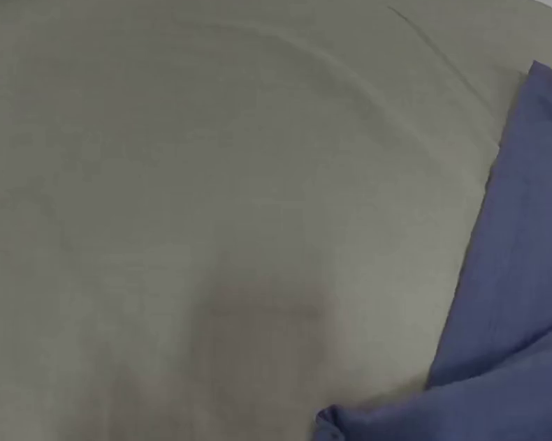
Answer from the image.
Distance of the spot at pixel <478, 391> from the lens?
0.121 m
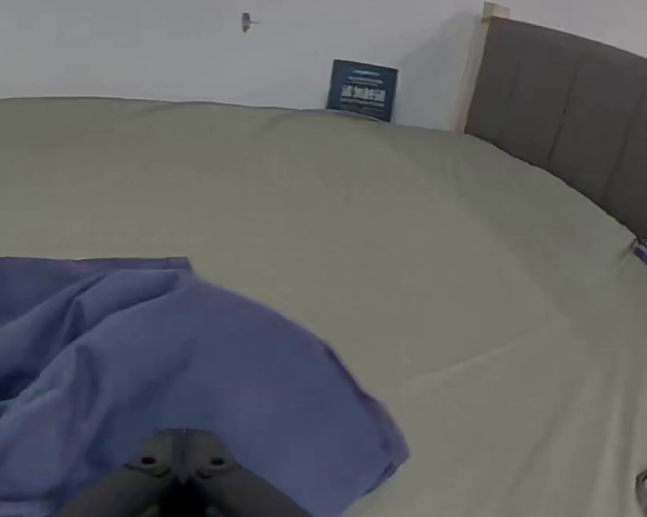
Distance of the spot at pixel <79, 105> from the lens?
0.734 m
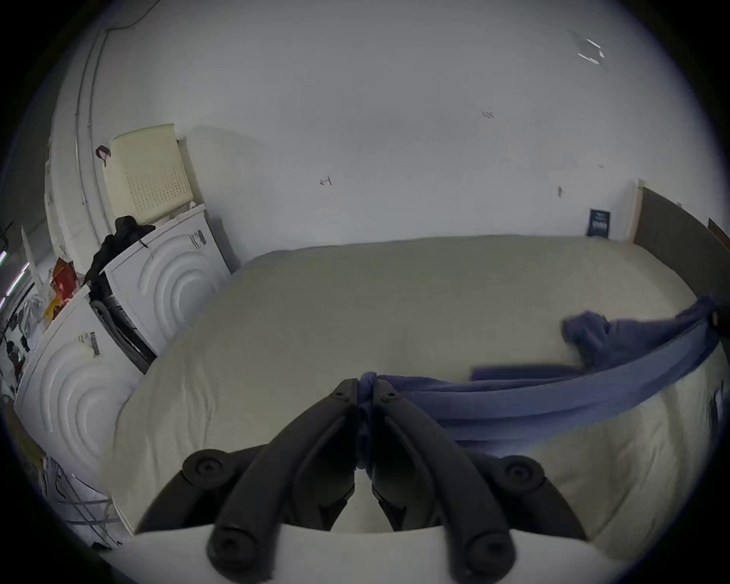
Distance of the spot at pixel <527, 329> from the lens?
0.341 m
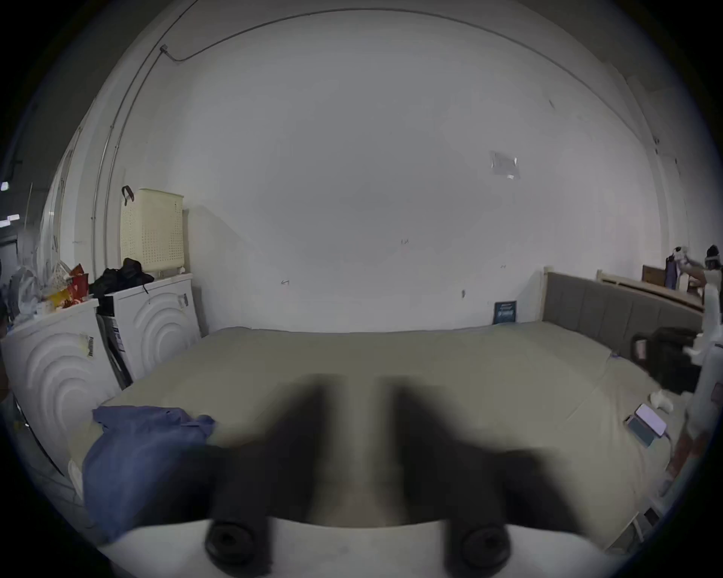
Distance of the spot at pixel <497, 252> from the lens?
1.067 m
